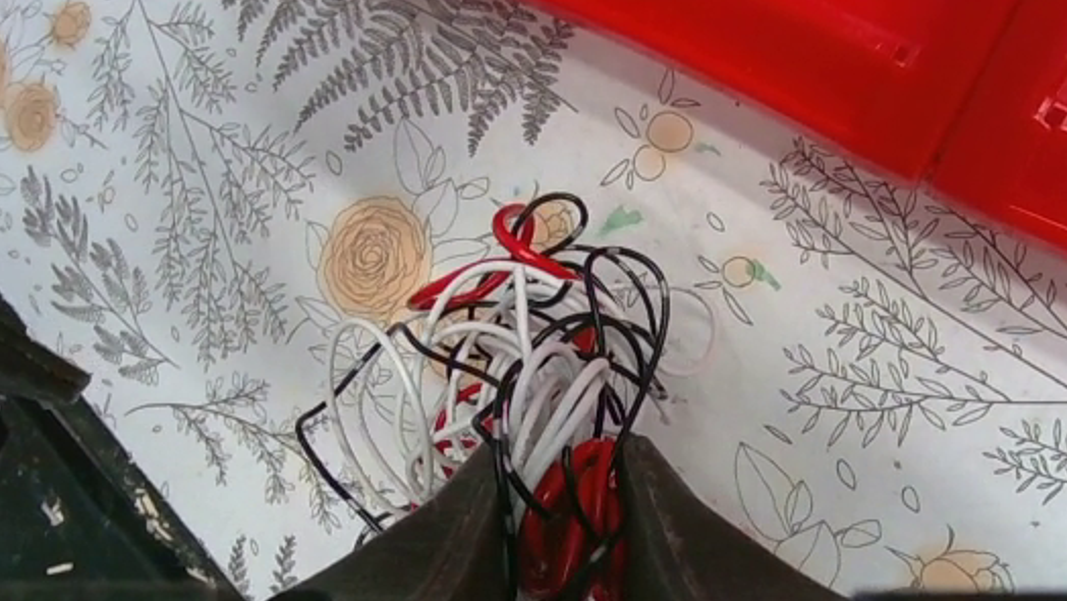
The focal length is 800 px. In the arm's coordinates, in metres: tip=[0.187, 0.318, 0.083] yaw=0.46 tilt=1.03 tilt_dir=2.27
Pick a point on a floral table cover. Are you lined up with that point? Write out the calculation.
Floral table cover: pixel (196, 159)
Where the gripper would land if lowered straight down: (567, 456)
Error right in the picture ≈ -0.164 m
Error up in the picture ≈ 0.100 m
Picture right, in the arm's axes = (cos(yaw), sin(yaw)) = (cos(0.46), sin(0.46)) = (0.896, 0.444)
Picture up, in the arm's axes = (-sin(yaw), cos(yaw)) = (-0.444, 0.896)
Move = error right × picture right + error up × picture up = -0.164 × (0.896, 0.444) + 0.100 × (-0.444, 0.896) = (-0.191, 0.017) m
Target = tip + move = (0.187, 0.318) + (-0.191, 0.017) = (-0.004, 0.335) m
Length of the move = √((-0.191)² + 0.017²) = 0.192 m
Lined up (within 0.02 m)? 0.192 ≥ 0.02, so no
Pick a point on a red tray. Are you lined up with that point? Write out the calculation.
Red tray: pixel (996, 27)
Where the gripper would land if lowered straight down: (567, 456)
Error right in the picture ≈ 0.077 m
Error up in the picture ≈ 0.074 m
Picture right, in the arm's axes = (cos(yaw), sin(yaw)) = (cos(0.46), sin(0.46)) = (0.896, 0.444)
Picture up, in the arm's axes = (-sin(yaw), cos(yaw)) = (-0.444, 0.896)
Move = error right × picture right + error up × picture up = 0.077 × (0.896, 0.444) + 0.074 × (-0.444, 0.896) = (0.036, 0.100) m
Target = tip + move = (0.187, 0.318) + (0.036, 0.100) = (0.223, 0.418) m
Length of the move = √(0.036² + 0.100²) = 0.106 m
Lined up (within 0.02 m)? 0.106 ≥ 0.02, so no
